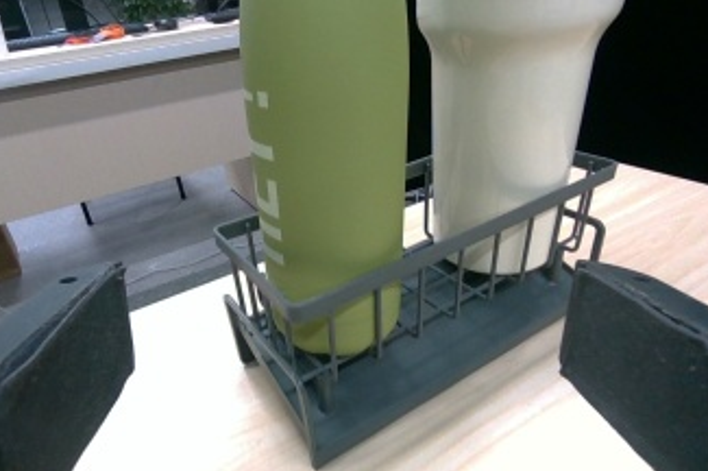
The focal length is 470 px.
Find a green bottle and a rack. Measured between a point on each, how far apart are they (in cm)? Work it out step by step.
Green bottle: at (323, 29), depth ~ 16.4 cm
Rack: at (471, 315), depth ~ 30.0 cm
Gap across the image ~ 15.5 cm
Depth gap = 30.0 - 16.4 = 13.6 cm
Straight-line distance = sqrt(gap across the image**2 + depth gap**2) = sqrt(15.5**2 + 13.6**2) = 20.6 cm
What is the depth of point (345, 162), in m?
0.19
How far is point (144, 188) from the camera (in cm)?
234.6
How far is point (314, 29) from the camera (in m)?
0.16
